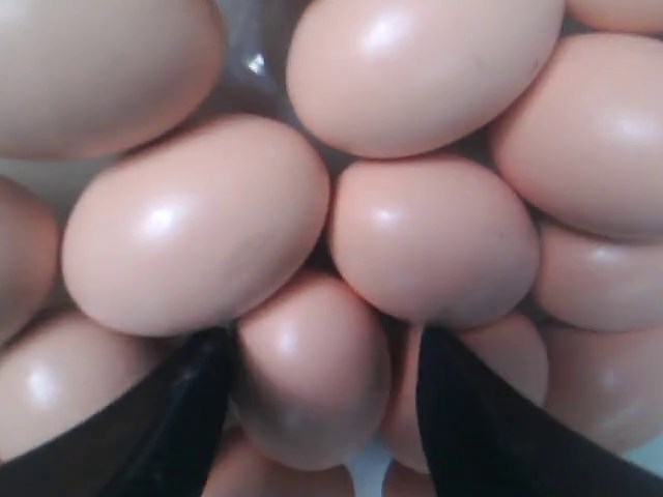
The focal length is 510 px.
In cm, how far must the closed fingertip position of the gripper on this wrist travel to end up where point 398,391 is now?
2.2

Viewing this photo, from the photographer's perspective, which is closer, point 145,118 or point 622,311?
point 145,118

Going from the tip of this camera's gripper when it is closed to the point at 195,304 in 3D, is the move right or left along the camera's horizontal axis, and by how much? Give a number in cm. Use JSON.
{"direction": "left", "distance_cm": 2.6}

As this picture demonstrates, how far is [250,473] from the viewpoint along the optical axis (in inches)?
5.20

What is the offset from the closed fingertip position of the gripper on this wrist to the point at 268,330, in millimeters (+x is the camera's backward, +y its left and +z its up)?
(7, 13, 9)

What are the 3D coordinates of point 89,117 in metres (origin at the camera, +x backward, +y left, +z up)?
(-0.082, 0.038, 0.017)

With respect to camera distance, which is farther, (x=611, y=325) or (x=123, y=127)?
(x=611, y=325)

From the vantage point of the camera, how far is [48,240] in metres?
0.107

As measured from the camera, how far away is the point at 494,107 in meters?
0.096

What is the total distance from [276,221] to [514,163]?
5.1 cm

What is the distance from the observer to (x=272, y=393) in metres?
0.112

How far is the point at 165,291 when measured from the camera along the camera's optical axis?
0.097 m

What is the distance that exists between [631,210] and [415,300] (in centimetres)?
4.5

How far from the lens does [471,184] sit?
0.108 meters

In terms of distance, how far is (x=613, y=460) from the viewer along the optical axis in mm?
69

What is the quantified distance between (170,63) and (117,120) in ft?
0.042

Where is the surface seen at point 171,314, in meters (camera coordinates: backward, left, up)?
(-0.100, 0.031, -0.017)

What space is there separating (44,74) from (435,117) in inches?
2.50

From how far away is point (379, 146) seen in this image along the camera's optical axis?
0.100 m

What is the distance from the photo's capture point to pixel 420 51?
0.085 m

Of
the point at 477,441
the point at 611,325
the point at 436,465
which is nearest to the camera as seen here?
the point at 477,441

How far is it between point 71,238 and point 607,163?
0.103m

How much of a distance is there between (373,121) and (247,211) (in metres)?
0.029

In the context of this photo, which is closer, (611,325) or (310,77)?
(310,77)

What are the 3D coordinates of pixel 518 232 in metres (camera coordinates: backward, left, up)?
(-0.112, -0.041, -0.001)

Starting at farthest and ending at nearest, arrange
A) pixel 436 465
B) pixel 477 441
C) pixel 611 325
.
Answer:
pixel 611 325, pixel 436 465, pixel 477 441
